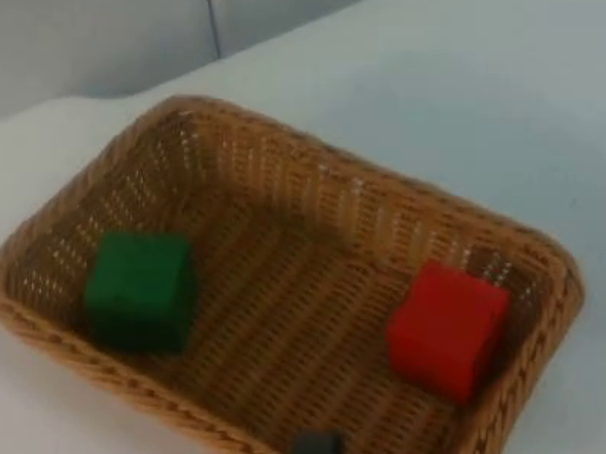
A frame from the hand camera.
From the camera's view, to catch the red cube located at (445, 330) before it topples sideways into the green cube located at (142, 289), put the support on its right or left side? -> left
From a fixed spot the same distance from both, which of the basket located at (310, 239) or the green cube located at (142, 289) would need more zoom to fill the frame? -> the green cube
Which would less easily pass through a narrow gap, the basket located at (310, 239) or the red cube located at (445, 330)? -> the basket
Hit the green cube located at (142, 289) from its left side, as seen in the image: would it move toward the picture's middle? -> yes
